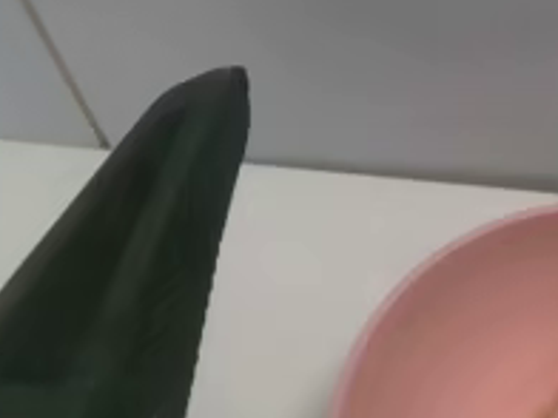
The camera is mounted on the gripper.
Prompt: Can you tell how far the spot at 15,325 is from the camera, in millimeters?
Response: Approximately 85 millimeters

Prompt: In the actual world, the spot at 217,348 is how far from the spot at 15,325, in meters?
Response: Approximately 0.263 meters

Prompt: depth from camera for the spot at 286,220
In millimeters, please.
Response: Approximately 370 millimeters

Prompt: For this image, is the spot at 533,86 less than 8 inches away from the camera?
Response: No

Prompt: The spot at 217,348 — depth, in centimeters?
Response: Approximately 34.5 centimeters

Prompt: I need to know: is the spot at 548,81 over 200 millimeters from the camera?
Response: Yes

